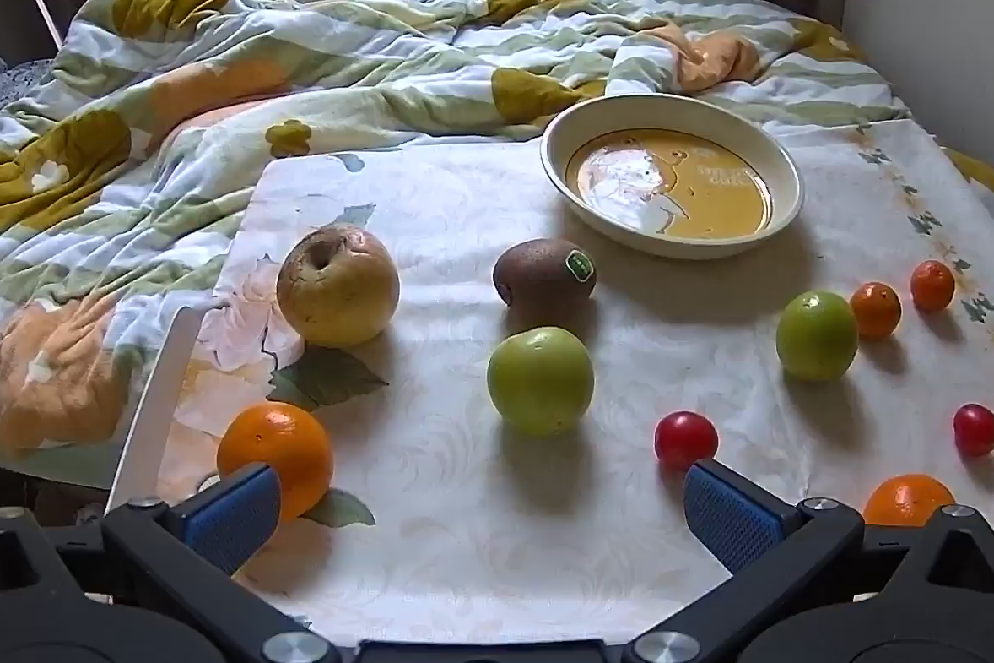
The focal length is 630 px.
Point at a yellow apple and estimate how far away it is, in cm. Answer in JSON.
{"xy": [338, 288], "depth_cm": 33.0}
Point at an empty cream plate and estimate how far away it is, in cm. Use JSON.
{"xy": [786, 173], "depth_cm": 43.3}
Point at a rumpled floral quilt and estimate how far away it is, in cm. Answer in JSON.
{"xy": [58, 173], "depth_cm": 82.7}
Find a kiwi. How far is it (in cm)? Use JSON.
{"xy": [544, 275], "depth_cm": 35.6}
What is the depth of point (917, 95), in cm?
103.9
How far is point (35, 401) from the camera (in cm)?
59.7
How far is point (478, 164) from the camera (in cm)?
49.5
